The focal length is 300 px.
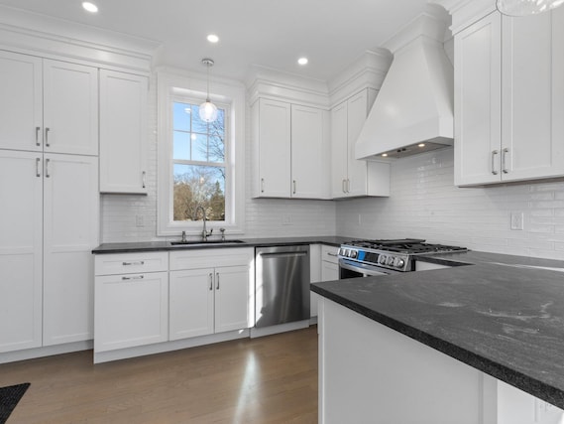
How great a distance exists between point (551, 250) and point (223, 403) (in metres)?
2.41

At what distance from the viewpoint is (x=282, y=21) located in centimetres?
263

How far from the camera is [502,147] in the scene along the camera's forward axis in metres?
1.98

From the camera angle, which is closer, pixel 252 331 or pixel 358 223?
pixel 252 331

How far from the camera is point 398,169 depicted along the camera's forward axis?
3.28 meters

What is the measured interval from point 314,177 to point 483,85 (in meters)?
2.03

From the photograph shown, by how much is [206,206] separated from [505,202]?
9.75ft

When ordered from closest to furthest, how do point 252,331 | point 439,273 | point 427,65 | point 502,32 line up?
point 439,273
point 502,32
point 427,65
point 252,331

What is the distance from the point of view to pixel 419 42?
8.71 feet

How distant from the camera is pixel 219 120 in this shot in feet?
12.5

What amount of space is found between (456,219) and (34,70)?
3.88 metres

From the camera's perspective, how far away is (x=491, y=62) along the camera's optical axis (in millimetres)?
2050

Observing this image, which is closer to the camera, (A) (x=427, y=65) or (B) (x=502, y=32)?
(B) (x=502, y=32)

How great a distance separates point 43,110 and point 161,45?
3.96 ft

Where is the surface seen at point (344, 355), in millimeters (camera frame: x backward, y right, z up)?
(-1005, 208, -477)

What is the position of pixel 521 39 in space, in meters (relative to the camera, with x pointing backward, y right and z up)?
(-1.89, 1.51, 1.08)

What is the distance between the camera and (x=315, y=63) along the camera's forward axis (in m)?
3.35

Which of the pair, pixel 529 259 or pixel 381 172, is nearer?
pixel 529 259

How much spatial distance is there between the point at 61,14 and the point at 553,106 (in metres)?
3.66

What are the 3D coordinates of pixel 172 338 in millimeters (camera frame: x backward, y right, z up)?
(-2793, -996, -1153)

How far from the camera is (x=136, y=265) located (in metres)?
2.69

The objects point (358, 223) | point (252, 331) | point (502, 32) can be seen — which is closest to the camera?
point (502, 32)

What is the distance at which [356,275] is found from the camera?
2.85 meters
